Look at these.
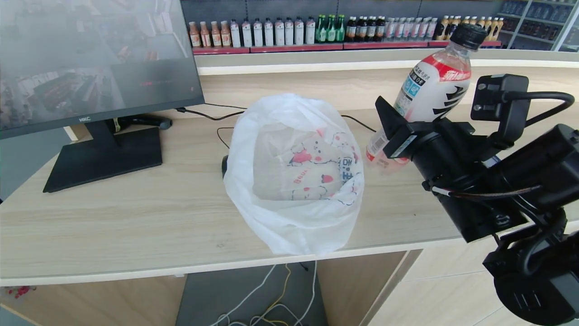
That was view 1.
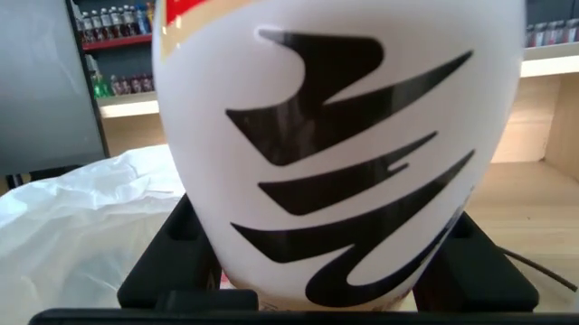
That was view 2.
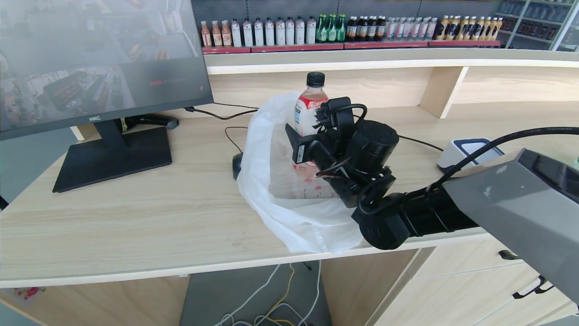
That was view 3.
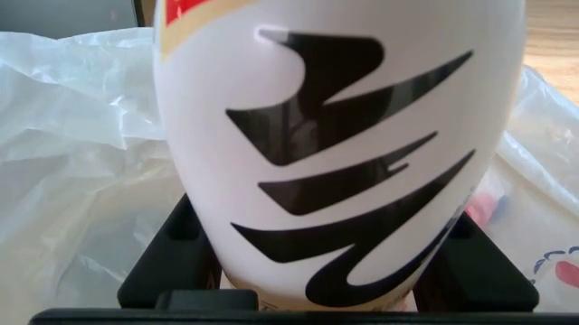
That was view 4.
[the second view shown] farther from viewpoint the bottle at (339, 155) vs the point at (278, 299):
the point at (278, 299)
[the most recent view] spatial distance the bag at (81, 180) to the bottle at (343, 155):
11.0 cm
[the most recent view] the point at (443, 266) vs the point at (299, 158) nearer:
the point at (299, 158)
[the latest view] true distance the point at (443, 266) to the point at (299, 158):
5.0 cm
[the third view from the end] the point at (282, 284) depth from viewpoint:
7.1 cm
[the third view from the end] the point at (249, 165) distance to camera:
5.4 cm
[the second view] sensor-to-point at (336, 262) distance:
6.4 cm
